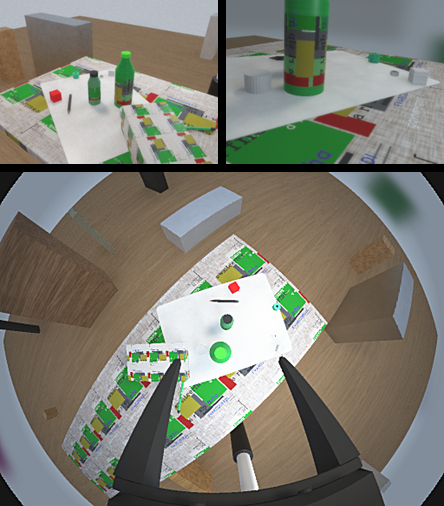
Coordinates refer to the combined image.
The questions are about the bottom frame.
> How far away does the pencil at column 224, row 301 sit from the point where this was shot in millimetres?
607
> How far away does point column 310, row 352 sit from the point where this was shot in millimetres?
1441
> How far away does the box at column 156, row 361 sit from the point where this was shot in millimetres?
520
> How far away does the cube at column 279, row 349 sit from the point where this was shot in millimetres?
582
> How far away does point column 291, row 402 sit from the point where this was shot in millimetres?
1414
